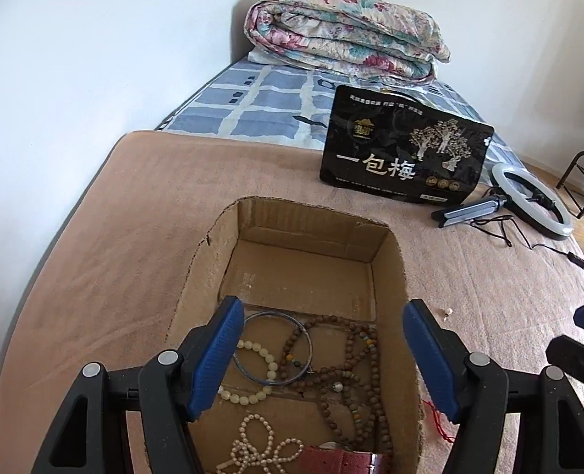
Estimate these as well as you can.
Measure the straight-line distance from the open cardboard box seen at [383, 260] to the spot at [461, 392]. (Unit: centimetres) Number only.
22.3
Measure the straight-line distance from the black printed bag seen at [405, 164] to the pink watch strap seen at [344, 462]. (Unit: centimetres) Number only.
35.4
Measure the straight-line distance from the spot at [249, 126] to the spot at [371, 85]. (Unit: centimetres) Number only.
57.5
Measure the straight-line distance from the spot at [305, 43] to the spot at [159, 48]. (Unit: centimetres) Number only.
55.6
